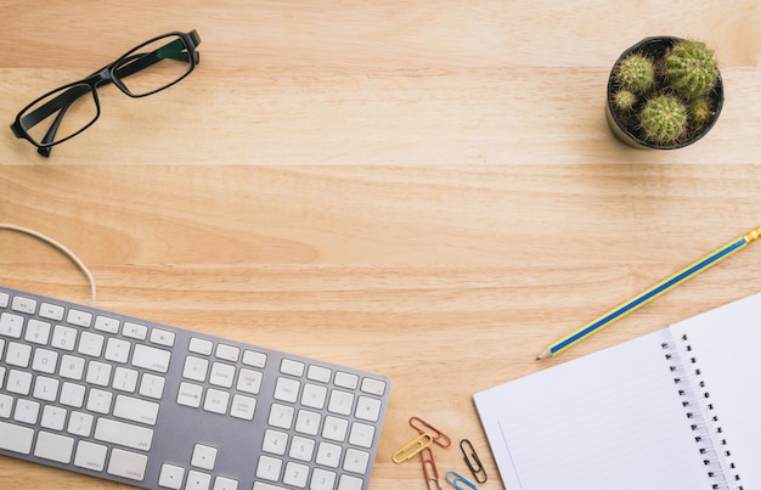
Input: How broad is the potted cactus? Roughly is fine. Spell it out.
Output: Seven centimetres.
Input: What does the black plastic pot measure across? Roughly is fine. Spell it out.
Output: Seven centimetres.
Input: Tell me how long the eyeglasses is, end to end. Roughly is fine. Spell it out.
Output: Fourteen centimetres.
